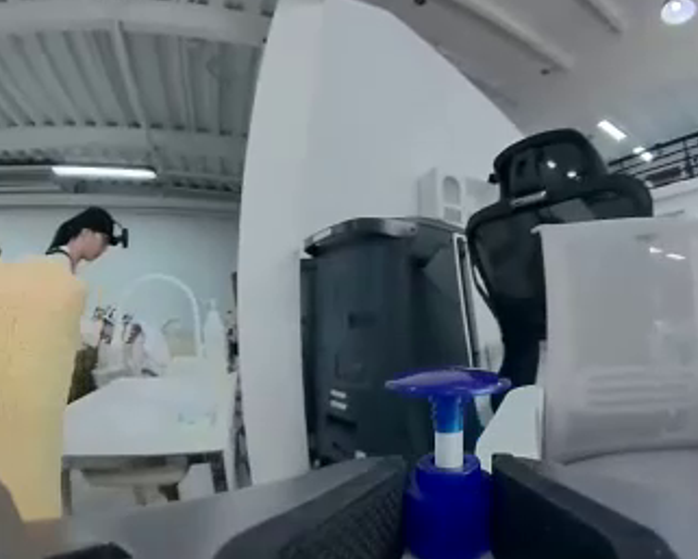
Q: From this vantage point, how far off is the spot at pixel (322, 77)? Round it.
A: approximately 2.4 meters
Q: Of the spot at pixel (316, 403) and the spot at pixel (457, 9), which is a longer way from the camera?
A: the spot at pixel (457, 9)
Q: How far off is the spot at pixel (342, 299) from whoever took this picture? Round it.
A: approximately 1.2 meters
